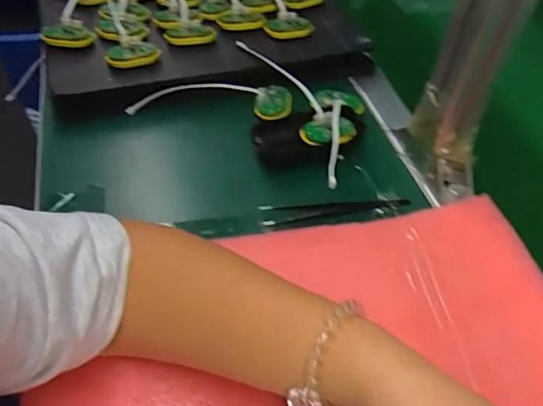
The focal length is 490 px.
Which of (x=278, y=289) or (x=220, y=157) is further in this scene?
(x=220, y=157)

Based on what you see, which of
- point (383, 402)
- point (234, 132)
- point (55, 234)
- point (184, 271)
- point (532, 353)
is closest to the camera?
point (383, 402)

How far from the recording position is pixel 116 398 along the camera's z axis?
0.31 metres

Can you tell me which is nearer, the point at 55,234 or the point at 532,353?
the point at 55,234

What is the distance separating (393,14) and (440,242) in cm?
56.9

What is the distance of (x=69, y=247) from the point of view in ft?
0.88

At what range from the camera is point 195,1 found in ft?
2.04

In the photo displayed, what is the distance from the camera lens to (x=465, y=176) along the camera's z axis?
0.47 metres

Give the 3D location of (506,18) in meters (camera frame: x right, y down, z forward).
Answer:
(0.175, -0.137, 0.372)

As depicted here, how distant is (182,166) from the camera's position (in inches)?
22.65

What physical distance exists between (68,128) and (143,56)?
11.2cm

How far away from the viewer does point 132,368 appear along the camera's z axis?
0.33 m

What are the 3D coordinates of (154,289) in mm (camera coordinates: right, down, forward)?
(-74, 55, 311)

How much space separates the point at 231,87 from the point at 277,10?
144mm

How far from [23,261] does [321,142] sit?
309 millimetres

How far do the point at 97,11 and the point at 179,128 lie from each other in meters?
0.19

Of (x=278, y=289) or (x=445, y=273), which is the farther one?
(x=445, y=273)

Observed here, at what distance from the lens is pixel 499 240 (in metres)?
0.40

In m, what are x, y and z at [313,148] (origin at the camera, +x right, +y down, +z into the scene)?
(0.041, -0.054, 0.487)

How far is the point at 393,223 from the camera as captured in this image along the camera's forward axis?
0.42 metres

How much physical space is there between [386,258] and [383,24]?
586 mm

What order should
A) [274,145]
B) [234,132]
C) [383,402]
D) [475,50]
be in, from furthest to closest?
[234,132], [274,145], [475,50], [383,402]

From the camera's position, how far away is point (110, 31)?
0.56m
